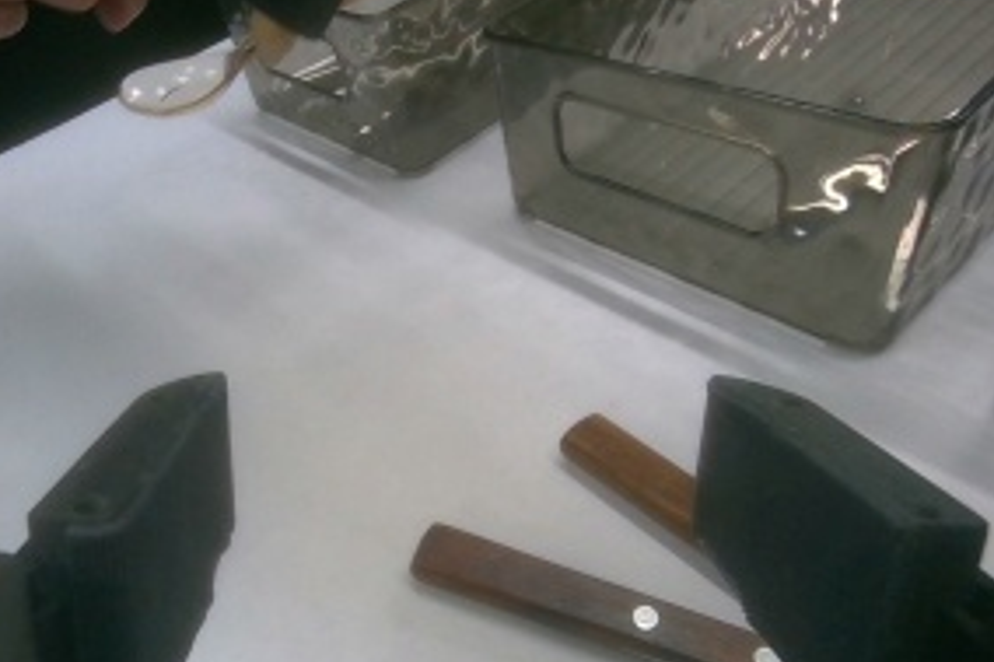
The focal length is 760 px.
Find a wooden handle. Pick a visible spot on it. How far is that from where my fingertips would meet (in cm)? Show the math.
Where the fingertips would meet: pixel (454, 416), depth ≈ 11.2 cm
Wooden handle: pixel (470, 565), depth ≈ 19.9 cm
Forward = object depth − fingertip depth = 19.9 − 11.2 = 8.7 cm
Right of the fingertips ≈ 1.1 cm
Down from the fingertips ≈ 4.4 cm
Total distance = √(forward² + right² + down²) = √(8.7² + 1.1² + 4.4²) = 9.8 cm
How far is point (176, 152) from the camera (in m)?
0.433
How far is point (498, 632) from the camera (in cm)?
19.5
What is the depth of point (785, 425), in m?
0.084
